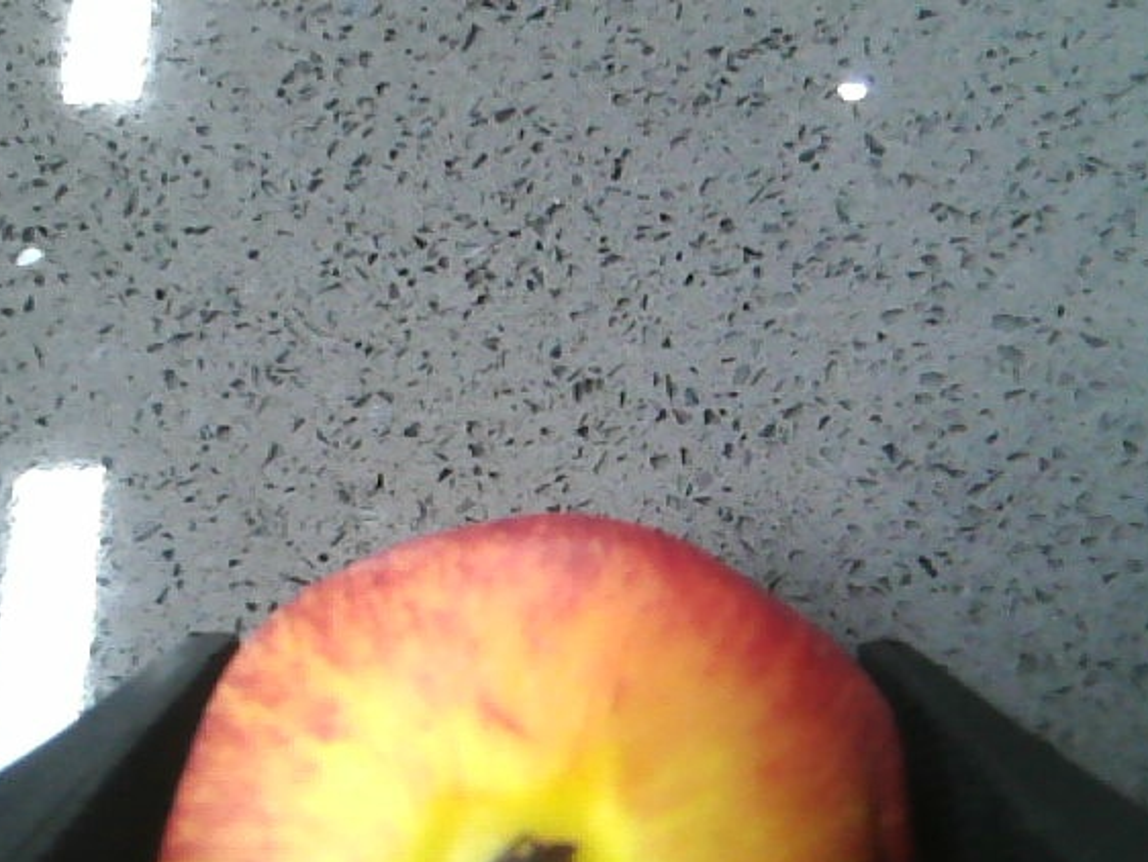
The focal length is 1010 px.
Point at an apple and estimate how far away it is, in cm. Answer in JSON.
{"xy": [530, 746], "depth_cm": 7.9}
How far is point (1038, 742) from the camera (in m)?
0.092
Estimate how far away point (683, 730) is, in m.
0.080
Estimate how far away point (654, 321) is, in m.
0.151
